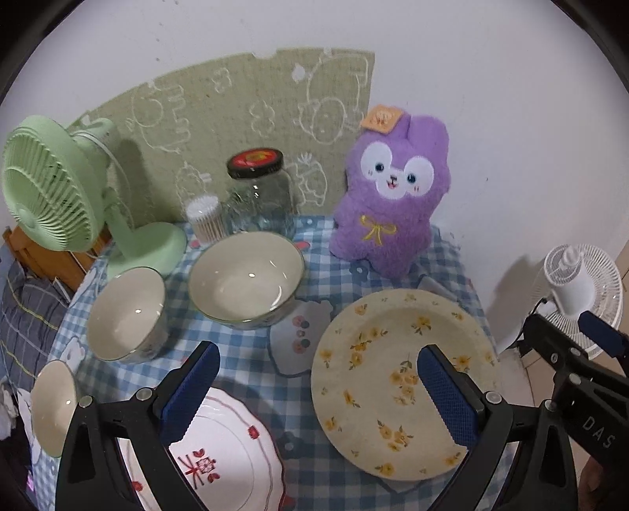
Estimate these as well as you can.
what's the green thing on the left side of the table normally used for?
It's a fan, used to blow air and keep people cool.

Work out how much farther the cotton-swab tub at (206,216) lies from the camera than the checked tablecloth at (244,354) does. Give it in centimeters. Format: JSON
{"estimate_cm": 7}

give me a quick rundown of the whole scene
A table with a blue and white checked cloth holds bowls, two patterned plates, a glass jar with a dark lid, a green fan and a purple plush toy. Two dark gripper arms with blue pads reach in from the bottom and right. There's a pale wall behind, and a white fan off to the right.

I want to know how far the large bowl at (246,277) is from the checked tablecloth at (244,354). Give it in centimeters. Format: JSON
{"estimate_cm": 9}

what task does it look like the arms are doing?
They seem to be handling or arranging the dishes on the table, though neither gripper is clearly holding one.

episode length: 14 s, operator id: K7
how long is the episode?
The episode is 14 s long.

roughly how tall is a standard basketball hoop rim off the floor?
About 3.05 m (10 ft)

